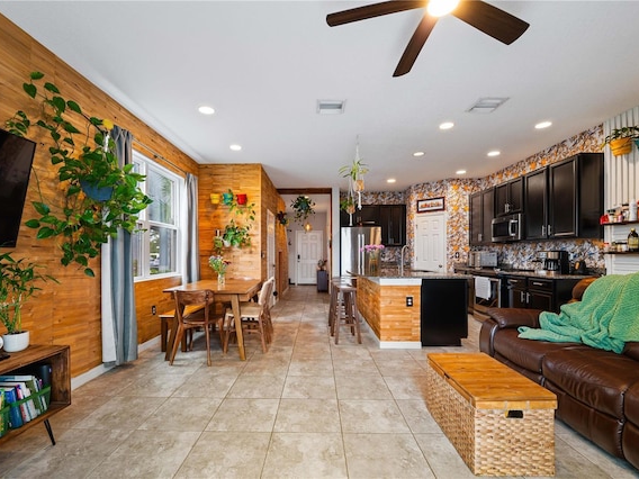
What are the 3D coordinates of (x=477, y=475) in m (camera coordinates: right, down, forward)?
(0.83, 1.24, 1.58)

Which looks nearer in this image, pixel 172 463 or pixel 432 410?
pixel 172 463

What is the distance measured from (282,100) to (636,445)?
344 cm

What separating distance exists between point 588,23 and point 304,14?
1903 millimetres

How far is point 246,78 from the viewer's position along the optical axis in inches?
102

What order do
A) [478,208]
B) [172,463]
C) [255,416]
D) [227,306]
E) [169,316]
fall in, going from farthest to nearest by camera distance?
[478,208] > [227,306] > [169,316] > [255,416] > [172,463]

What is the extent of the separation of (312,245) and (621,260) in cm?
797

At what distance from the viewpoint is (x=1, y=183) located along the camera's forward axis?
5.64 ft

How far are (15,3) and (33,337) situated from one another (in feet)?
7.46

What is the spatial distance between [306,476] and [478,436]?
92cm

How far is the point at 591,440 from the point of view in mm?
1796

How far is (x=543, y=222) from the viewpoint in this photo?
431cm

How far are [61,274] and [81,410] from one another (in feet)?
3.52

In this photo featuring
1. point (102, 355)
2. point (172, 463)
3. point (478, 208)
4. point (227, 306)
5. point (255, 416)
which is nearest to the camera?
point (172, 463)

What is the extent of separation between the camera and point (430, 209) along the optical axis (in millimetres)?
6793

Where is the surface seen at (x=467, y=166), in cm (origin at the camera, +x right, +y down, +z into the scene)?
(272, -134, 555)

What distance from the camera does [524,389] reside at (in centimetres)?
162

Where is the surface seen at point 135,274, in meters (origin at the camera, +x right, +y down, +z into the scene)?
(-2.23, 0.43, 3.47)

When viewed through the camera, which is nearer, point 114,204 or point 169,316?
point 114,204

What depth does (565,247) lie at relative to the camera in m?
4.41

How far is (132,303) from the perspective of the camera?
298 cm

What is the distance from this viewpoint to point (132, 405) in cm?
222
